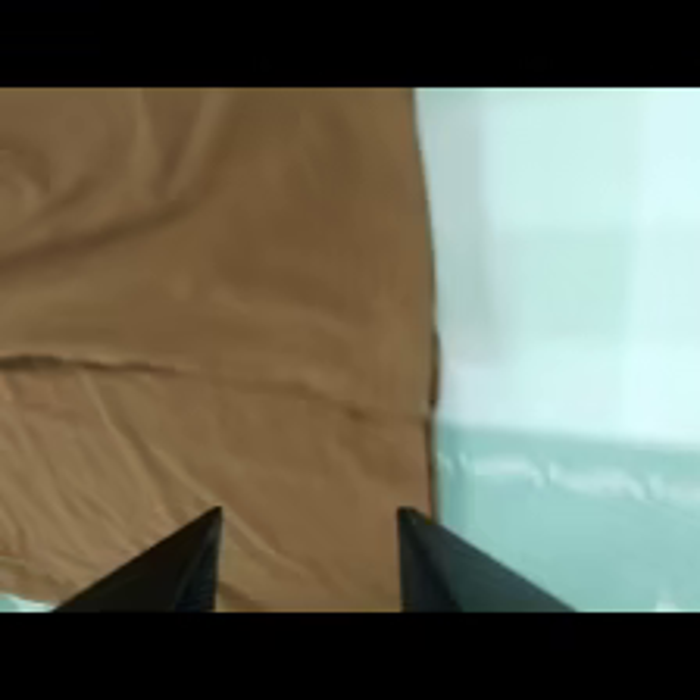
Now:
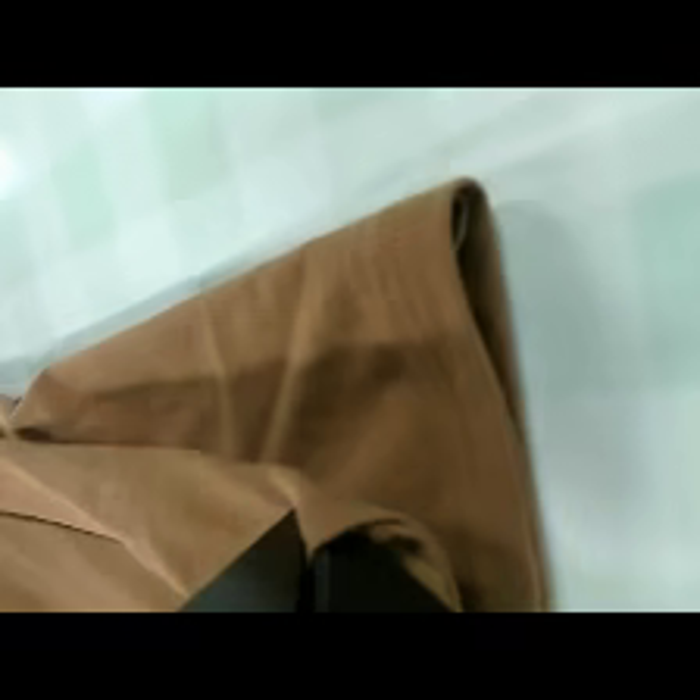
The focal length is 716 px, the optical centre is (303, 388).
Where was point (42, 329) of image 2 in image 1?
out of view
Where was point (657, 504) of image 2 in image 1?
[466, 156]
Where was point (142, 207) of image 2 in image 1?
out of view
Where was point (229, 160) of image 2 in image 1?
out of view
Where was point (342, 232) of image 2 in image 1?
out of view
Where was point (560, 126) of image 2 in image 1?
out of view
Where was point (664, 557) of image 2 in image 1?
[467, 192]
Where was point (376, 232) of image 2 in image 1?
out of view
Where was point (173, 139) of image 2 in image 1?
out of view
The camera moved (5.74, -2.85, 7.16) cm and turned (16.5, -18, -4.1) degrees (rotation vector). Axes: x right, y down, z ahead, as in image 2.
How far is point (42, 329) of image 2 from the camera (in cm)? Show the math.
In image 1: out of view, so can't triangulate
Depth by eye: about 35.8 cm
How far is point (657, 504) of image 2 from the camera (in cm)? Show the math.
In image 1: (466, 156)
Lens distortion: small
Corrected for the turn = (466, 156) rotated by (-16.5, 18, 4.1) degrees = (726, 377)
Disparity in y = 377 - 504 = -127 px
Pixels from centre = 377 - 388 = -11 px
Depth = (focal length * move down - pixels from centre * move ahead) / disparity = (716 * (-2.85) - (-11) * 7.16) / (-127) = (-2040.6 - (-78.76)) / (-127) = -1961.84 / (-127) = 15.4 cm
